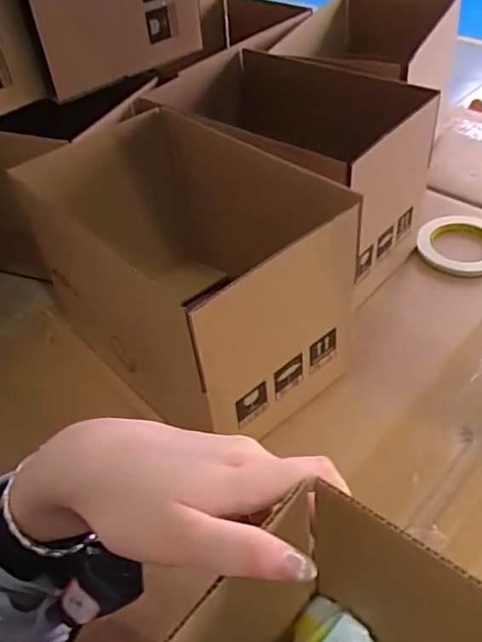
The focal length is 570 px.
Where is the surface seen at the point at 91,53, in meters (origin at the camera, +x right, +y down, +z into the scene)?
(-0.172, -0.308, 0.661)

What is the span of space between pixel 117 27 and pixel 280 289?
39.9cm

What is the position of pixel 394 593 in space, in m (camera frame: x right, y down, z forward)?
(0.082, 0.145, 0.303)

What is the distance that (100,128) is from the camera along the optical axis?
570 millimetres

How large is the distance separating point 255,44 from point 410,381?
459 mm

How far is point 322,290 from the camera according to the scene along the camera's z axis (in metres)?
0.470

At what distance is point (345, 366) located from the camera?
559mm

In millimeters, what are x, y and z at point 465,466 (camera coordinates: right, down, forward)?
(196, 126, 495)

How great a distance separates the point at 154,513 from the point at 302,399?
0.291 metres

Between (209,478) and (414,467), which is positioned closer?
(209,478)

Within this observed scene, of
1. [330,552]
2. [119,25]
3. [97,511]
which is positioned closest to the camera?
[97,511]

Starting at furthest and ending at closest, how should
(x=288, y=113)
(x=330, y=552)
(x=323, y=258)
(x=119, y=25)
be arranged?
(x=288, y=113) → (x=119, y=25) → (x=323, y=258) → (x=330, y=552)

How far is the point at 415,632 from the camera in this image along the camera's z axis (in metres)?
0.322

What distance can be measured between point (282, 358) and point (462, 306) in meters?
0.267

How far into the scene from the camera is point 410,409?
542 millimetres

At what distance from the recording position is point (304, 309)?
46.8 centimetres

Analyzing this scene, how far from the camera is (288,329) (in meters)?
0.468

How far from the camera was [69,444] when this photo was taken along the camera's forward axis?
0.960 ft

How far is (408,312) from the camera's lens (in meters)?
0.633

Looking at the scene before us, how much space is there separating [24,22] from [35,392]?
0.378m

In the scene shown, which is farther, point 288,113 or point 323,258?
point 288,113

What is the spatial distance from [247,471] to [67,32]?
568 mm

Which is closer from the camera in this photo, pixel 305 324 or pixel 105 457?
pixel 105 457
